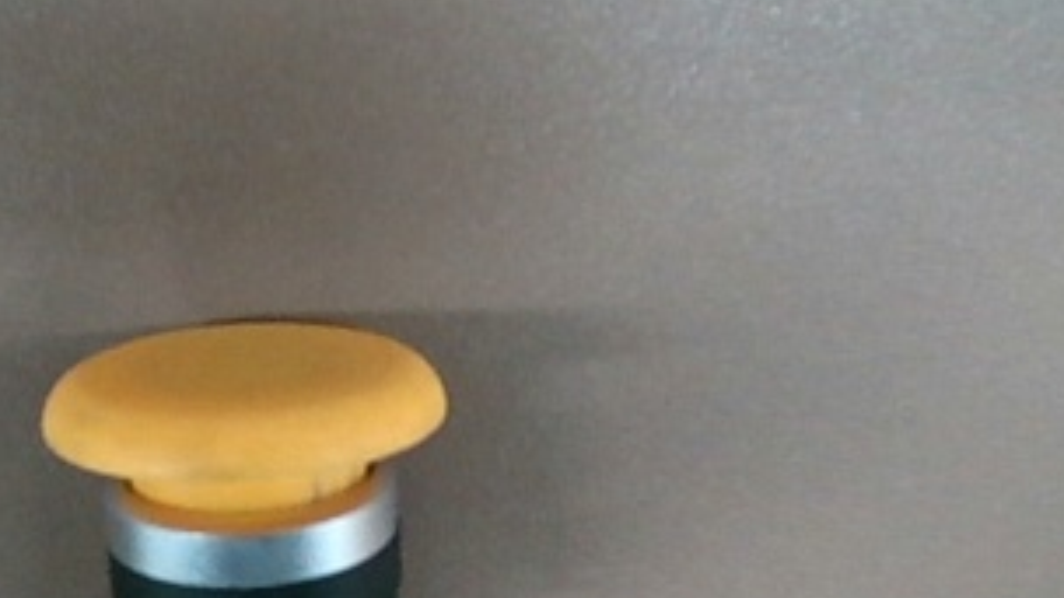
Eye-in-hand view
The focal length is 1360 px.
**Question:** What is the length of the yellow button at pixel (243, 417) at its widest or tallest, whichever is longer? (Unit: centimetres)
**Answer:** 3.9 cm

